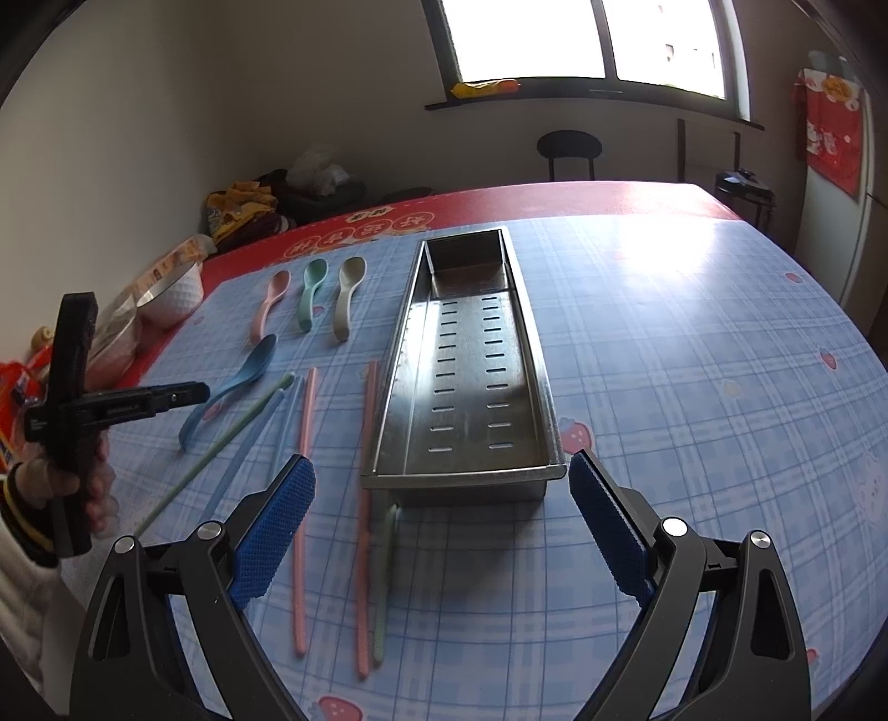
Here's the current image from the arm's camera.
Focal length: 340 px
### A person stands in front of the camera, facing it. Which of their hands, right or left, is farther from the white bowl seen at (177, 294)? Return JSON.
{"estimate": "left"}

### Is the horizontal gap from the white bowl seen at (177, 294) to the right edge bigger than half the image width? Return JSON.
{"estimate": "yes"}

